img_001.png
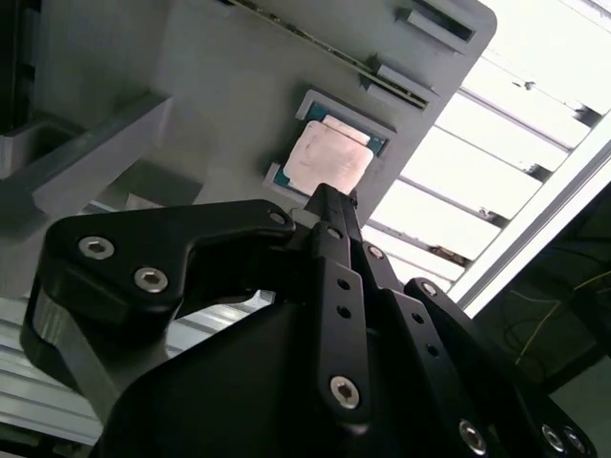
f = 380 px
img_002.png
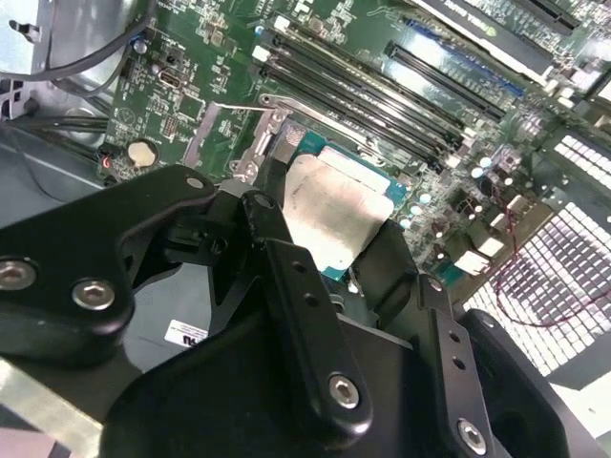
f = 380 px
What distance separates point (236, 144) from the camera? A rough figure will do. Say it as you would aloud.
Twenty-eight centimetres
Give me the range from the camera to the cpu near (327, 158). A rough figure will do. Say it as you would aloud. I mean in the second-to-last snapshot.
Twenty-two centimetres
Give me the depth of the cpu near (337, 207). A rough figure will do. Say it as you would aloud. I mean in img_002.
Fifteen centimetres
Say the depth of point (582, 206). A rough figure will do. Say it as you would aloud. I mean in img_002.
Twenty-four centimetres
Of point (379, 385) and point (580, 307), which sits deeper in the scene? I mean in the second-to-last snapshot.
Point (580, 307)
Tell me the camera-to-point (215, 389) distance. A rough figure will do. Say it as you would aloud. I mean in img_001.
Six centimetres
